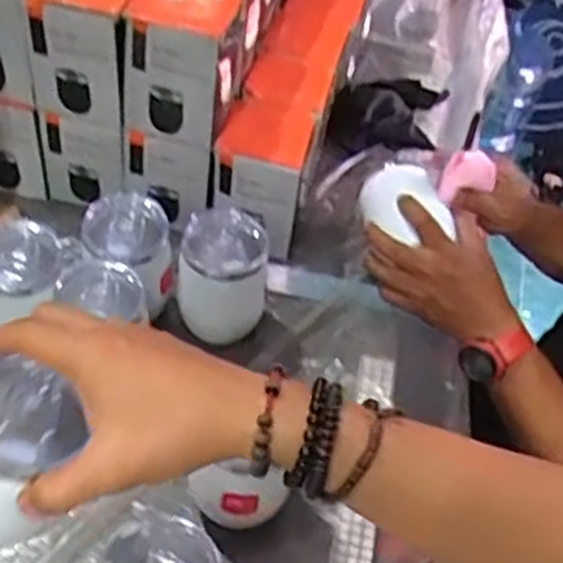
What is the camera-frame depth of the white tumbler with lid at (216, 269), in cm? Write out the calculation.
Edges: (226, 207), (217, 347)
Real size across the view: about 13.4 cm
Size in pixels = sqrt((226 - 217)^2 + (347 - 207)^2) = 140 px
Focal length: about 830 px
Distance from the camera = focal length * real size / size in pixels = 830 * 13.4 / 140 = 79.4 cm
